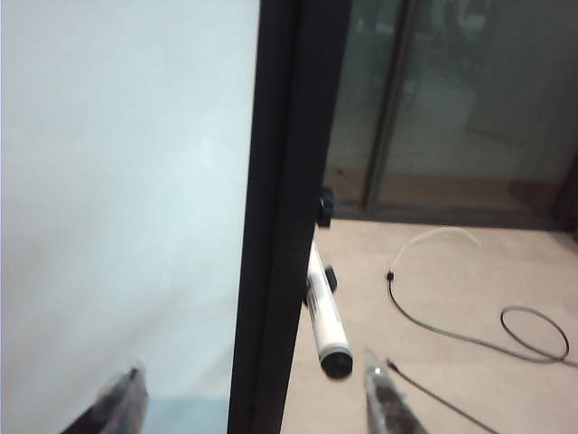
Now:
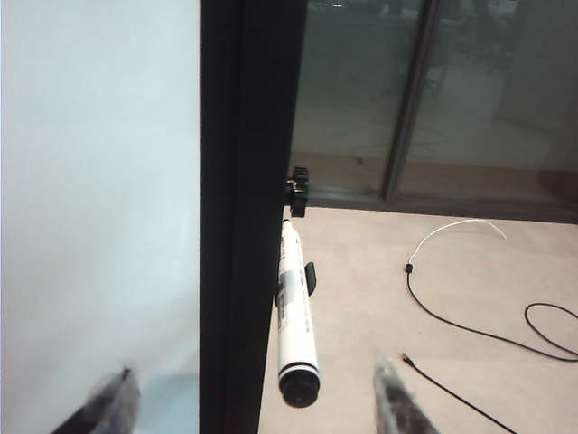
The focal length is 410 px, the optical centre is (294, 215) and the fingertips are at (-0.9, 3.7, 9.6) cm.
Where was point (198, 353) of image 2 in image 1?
[232, 349]
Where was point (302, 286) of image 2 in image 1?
[327, 285]
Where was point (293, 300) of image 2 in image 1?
[323, 296]
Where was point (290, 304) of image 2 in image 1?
[321, 299]
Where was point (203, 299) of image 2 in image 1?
[241, 301]
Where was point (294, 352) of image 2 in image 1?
[331, 337]
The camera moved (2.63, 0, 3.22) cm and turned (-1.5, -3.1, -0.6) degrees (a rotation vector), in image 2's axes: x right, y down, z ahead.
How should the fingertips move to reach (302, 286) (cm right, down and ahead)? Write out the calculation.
Match in image 1: (327, 285)
Lens distortion: small
Corrected for the turn = (327, 285) rotated by (1.5, 3.1, 0.6) degrees = (349, 275)
Parallax in x = 349 − 302 = 47 px
Pixels from centre = 349 − 294 = 55 px
Depth = (focal length × move right − pixels from centre × move ahead) ÷ parallax = (410 × 2.63 − 55 × 3.22) ÷ 47 = (1078.3 − 177.1) ÷ 47 = 901.2 ÷ 47 = 19.2 cm
Right of the camera = (x − centre x) × depth ÷ focal length = (302 − 294) × 19.2 ÷ 410 = 0.4 cm
Down from the camera = (y − centre y) × depth ÷ focal length = (286 − 215) × 19.2 ÷ 410 = 3.3 cm
Offset = (right, down, depth) − fingertips = (0.4, 3.3, 19.2) − (-0.9, 3.7, 9.6) = (1.3, -0.4, 9.6) cm
Between the fingers? no
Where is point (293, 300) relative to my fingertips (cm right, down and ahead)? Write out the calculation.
Match in image 1: (323, 296)
Lens distortion: small
Corrected for the turn = (323, 296) rotated by (1.5, 3.1, 0.6) degrees = (344, 286)
Parallax in x = 344 − 293 = 51 px
Pixels from centre = 344 − 294 = 50 px
Depth = (focal length × move right − pixels from centre × move ahead) ÷ parallax = (410 × 2.63 − 50 × 3.22) ÷ 51 = (1078.3 − 161) ÷ 51 = 917.3 ÷ 51 = 18.0 cm
Right of the camera = (x − centre x) × depth ÷ focal length = (293 − 294) × 18.0 ÷ 410 = 0.0 cm
Down from the camera = (y − centre y) × depth ÷ focal length = (300 − 215) × 18.0 ÷ 410 = 3.7 cm
Offset = (right, down, depth) − fingertips = (0.0, 3.7, 18.0) − (-0.9, 3.7, 9.6) = (0.9, 0.0, 8.4) cm
Between the fingers? no
